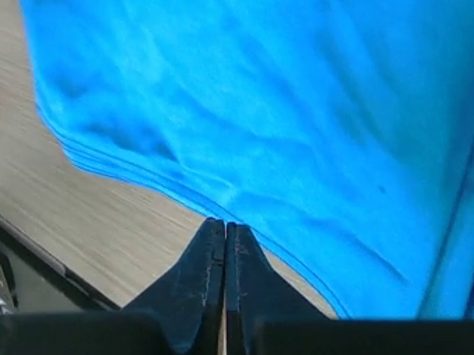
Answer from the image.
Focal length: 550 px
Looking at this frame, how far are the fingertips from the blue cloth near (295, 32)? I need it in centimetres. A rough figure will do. 7 centimetres
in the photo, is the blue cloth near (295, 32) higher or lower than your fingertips higher
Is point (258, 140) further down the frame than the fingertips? no
